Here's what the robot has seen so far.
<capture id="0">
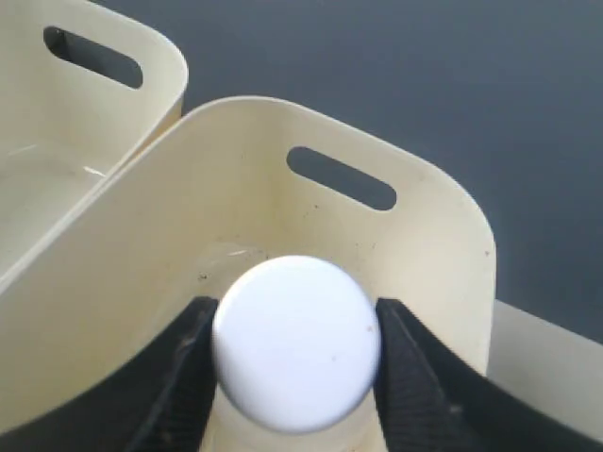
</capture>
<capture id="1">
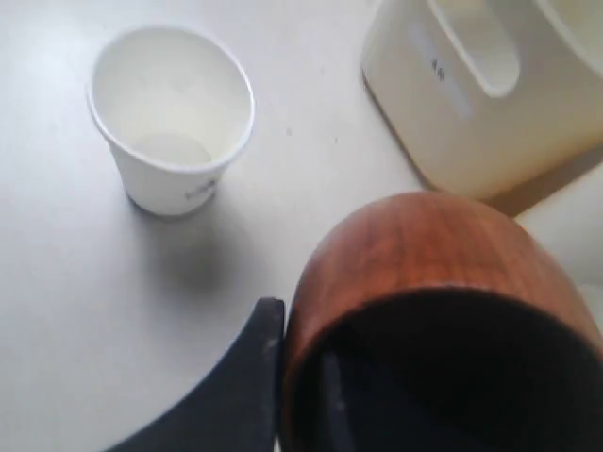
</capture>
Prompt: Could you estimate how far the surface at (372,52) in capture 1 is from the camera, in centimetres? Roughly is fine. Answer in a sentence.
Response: The range from the camera to the surface at (372,52) in capture 1 is 33 centimeters.

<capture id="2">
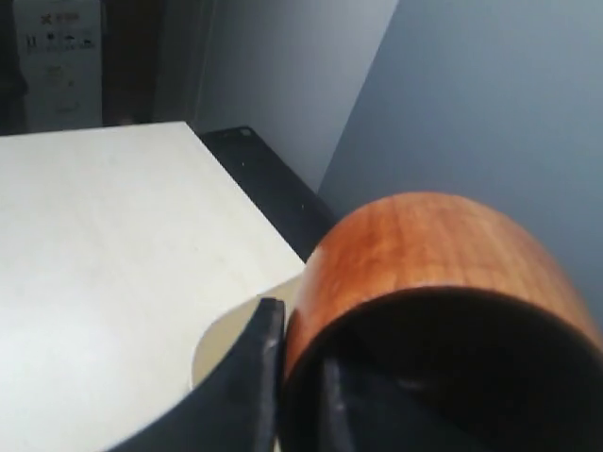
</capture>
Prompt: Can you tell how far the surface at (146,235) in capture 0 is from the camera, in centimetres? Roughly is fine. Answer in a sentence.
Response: The distance between the lens and the surface at (146,235) in capture 0 is 25 centimeters.

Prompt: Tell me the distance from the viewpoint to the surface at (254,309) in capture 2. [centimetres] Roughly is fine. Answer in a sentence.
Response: The camera's distance to the surface at (254,309) in capture 2 comes out to 34 centimeters.

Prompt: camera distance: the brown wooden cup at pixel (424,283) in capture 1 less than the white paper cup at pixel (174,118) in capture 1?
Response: yes

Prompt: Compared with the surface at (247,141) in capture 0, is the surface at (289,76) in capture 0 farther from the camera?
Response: yes

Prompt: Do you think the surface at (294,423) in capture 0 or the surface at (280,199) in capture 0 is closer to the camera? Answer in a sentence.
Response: Of the surface at (280,199) in capture 0 and the surface at (294,423) in capture 0, the one nearer the lens is the surface at (294,423) in capture 0.

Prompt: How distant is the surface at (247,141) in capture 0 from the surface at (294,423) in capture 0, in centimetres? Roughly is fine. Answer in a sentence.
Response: Taking depth into account, the surface at (294,423) in capture 0 and the surface at (247,141) in capture 0 are 22 centimeters apart.

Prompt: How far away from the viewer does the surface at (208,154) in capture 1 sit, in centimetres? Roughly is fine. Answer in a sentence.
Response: Relative to the camera, the surface at (208,154) in capture 1 sits at a depth of 29 centimeters.

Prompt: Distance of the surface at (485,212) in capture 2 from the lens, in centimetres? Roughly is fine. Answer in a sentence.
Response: Looking through the camera, the surface at (485,212) in capture 2 is about 10 centimeters away.

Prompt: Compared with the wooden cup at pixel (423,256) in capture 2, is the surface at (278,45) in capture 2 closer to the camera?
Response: no

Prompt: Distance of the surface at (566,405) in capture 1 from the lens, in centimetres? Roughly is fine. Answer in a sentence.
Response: The range from the camera to the surface at (566,405) in capture 1 is 11 centimeters.

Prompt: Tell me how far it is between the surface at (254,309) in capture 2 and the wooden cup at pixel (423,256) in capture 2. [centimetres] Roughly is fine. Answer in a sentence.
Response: Between the surface at (254,309) in capture 2 and the wooden cup at pixel (423,256) in capture 2, the distance is 26 centimeters.

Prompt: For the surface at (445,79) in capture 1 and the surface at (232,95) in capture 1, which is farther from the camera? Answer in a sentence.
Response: Depth comparison of the surface at (445,79) in capture 1 and the surface at (232,95) in capture 1: the farther is the surface at (445,79) in capture 1.

